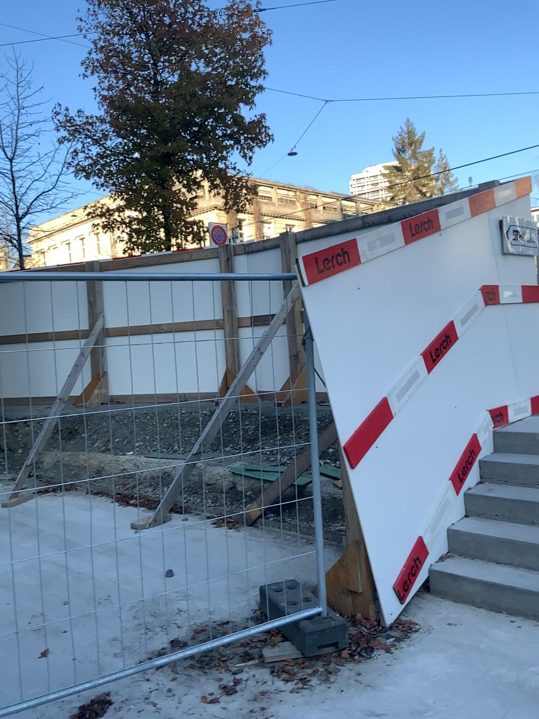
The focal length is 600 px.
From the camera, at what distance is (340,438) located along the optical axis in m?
3.19

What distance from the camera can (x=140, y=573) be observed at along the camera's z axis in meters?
4.39

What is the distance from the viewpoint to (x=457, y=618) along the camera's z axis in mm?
3396

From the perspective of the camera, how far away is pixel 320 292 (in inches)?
124

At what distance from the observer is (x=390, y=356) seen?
12.0 feet

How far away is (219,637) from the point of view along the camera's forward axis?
2984 millimetres

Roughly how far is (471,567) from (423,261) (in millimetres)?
1965

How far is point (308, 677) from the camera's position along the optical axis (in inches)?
114

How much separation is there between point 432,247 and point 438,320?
1.66 feet

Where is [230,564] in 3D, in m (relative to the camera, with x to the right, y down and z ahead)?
(-0.28, 1.58, 4.43)

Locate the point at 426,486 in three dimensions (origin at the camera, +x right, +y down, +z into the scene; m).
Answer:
(1.05, 0.89, 3.96)

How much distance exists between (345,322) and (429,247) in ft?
3.81

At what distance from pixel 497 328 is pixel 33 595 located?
392 cm

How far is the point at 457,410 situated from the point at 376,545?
1.37 m

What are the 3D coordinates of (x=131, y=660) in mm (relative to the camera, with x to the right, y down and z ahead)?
(-729, 1648, 3195)

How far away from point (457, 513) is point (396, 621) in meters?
1.01

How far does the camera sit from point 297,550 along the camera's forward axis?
466 centimetres

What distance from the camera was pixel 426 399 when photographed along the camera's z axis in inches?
158
